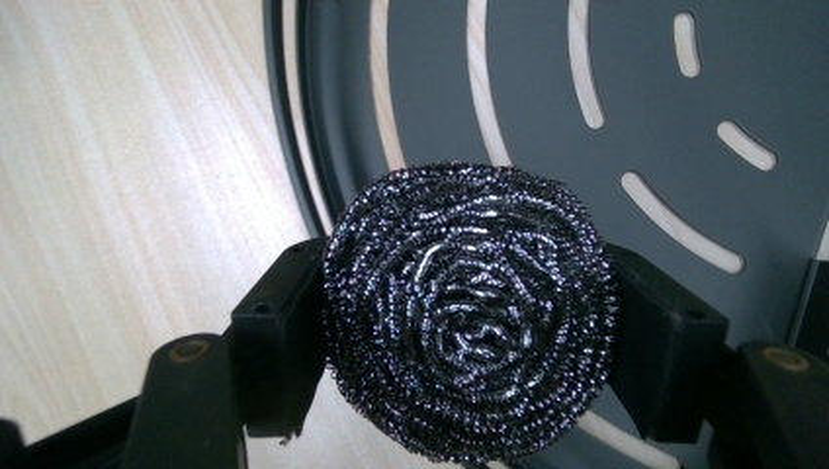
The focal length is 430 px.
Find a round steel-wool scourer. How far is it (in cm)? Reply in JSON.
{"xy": [474, 307], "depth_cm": 6.6}
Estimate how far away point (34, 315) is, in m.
0.189
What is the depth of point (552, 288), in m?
0.066
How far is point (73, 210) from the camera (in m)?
0.188
